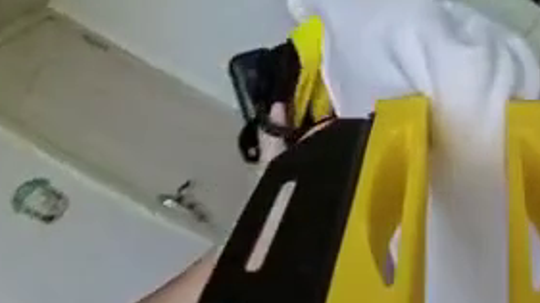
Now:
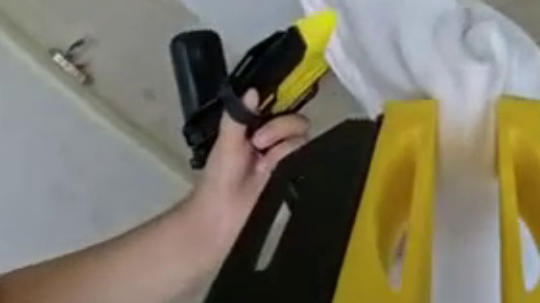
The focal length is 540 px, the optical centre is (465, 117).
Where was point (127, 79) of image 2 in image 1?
[241, 203]
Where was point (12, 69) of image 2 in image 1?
[131, 216]
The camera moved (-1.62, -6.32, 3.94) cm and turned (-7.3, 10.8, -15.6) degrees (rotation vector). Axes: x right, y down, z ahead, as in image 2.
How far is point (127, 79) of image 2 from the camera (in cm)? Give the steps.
In image 1: (241, 203)
Lens distortion: too large to triangulate
Depth by eye ≈ 179.5 cm
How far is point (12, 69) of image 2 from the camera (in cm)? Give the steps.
In image 1: (131, 216)
Lens distortion: too large to triangulate
Depth by eye ≈ 135.2 cm
